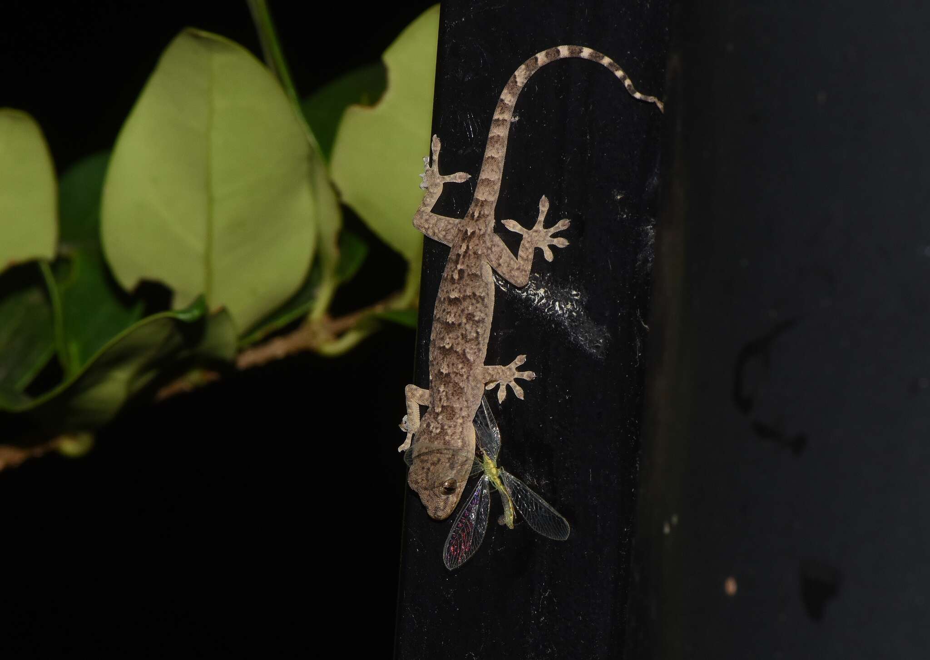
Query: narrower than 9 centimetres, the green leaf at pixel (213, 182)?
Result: yes
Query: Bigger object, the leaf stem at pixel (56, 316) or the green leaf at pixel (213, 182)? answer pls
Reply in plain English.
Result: The green leaf comes out bigger.
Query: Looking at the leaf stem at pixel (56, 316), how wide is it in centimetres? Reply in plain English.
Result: Looks like 0.2 centimetres.
